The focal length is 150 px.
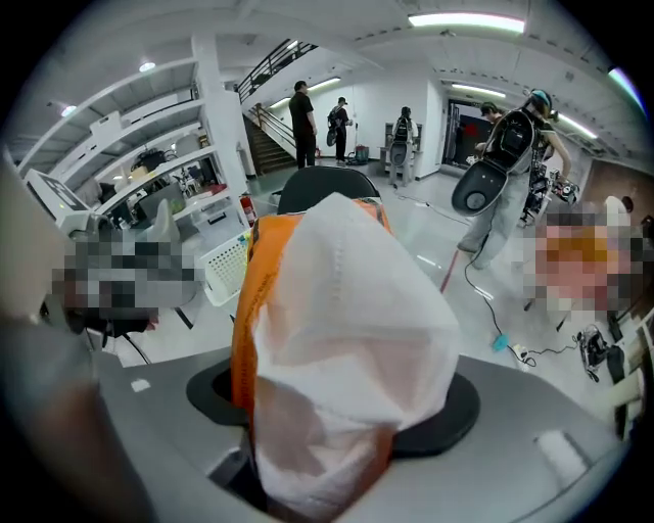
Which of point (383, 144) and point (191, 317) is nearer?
point (191, 317)

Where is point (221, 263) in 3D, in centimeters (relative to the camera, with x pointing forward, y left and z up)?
(47.3, 36.9, 1.3)

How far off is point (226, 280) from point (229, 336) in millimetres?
614

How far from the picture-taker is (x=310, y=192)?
1.534ft

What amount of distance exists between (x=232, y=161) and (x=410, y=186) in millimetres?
3096

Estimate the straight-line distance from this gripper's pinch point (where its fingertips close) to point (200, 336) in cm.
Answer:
124.7

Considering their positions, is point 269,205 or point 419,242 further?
point 269,205

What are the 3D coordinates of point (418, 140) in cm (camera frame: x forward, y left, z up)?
(248.2, -194.4, 271.4)

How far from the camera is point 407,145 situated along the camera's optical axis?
84.37 inches

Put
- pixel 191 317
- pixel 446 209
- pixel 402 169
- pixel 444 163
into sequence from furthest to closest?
pixel 444 163, pixel 402 169, pixel 446 209, pixel 191 317

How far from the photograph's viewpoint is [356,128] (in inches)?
126.86

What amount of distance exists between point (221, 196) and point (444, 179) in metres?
4.986

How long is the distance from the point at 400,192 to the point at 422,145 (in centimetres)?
150.4

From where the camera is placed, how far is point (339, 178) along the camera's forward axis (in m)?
0.386

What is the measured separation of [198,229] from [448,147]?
6.956 meters

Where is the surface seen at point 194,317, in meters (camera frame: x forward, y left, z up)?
(0.964, 1.050, -0.399)

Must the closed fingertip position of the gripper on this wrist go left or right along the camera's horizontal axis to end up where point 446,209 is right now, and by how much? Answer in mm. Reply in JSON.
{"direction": "right", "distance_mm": 1792}

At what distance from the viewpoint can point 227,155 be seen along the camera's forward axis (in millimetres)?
1262

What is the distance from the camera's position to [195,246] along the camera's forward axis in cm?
130.9

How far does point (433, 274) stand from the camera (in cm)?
109.3

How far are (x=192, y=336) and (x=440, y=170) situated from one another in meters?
6.746

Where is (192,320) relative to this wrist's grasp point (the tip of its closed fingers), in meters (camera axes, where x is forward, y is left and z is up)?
(0.839, 1.051, -0.367)

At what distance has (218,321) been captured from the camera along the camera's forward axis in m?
0.946

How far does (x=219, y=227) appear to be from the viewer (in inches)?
49.26

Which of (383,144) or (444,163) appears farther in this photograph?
(444,163)

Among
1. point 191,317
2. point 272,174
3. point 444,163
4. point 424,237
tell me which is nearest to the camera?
point 191,317

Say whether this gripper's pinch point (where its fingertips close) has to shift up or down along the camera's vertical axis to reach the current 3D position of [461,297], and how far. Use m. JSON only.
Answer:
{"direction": "down", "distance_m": 0.172}
